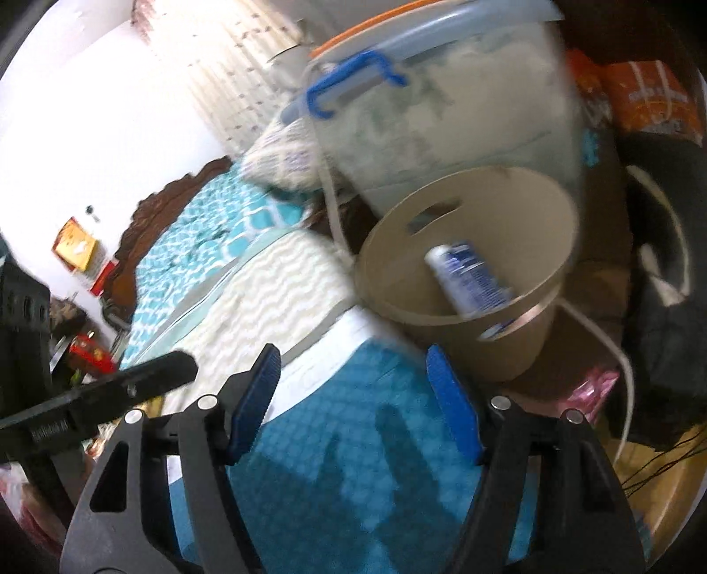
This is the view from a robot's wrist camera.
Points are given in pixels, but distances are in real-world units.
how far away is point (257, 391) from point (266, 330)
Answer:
about 0.207m
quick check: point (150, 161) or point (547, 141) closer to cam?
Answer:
point (547, 141)
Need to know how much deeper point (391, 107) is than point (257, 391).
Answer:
about 0.189m
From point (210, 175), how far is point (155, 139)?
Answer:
about 0.663m
